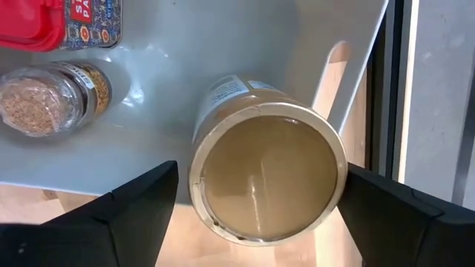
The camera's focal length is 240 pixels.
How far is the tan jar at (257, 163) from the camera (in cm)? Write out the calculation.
True size: about 5.8 cm
Edges: (193, 149), (344, 184)
Apparent size = sqrt((344 - 193)^2 + (184 - 149)^2) = 155 px
Distance from the camera = focal length * true size / apparent size = 240 * 5.8 / 155 = 9.0 cm
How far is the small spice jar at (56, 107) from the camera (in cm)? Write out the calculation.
True size: about 3.7 cm
Edges: (49, 63), (60, 132)
Apparent size = sqrt((60 - 49)^2 + (132 - 63)^2) = 70 px
Distance from the camera = focal length * true size / apparent size = 240 * 3.7 / 70 = 12.7 cm
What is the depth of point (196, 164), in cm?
8.2
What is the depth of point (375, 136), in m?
0.212
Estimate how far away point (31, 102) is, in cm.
11.6
